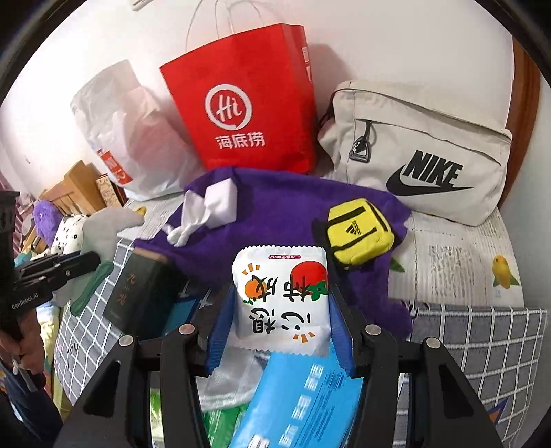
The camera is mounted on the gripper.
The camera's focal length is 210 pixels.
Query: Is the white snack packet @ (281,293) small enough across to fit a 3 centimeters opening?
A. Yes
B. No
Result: B. No
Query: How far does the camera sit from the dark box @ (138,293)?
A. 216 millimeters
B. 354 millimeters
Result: A. 216 millimeters
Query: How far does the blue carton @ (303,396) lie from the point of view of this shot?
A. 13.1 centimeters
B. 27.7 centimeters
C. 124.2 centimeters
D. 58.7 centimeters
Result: A. 13.1 centimeters
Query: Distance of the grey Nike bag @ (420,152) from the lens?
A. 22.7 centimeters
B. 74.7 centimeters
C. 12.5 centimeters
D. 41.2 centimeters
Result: A. 22.7 centimeters
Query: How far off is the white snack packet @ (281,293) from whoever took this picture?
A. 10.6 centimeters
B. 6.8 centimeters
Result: A. 10.6 centimeters
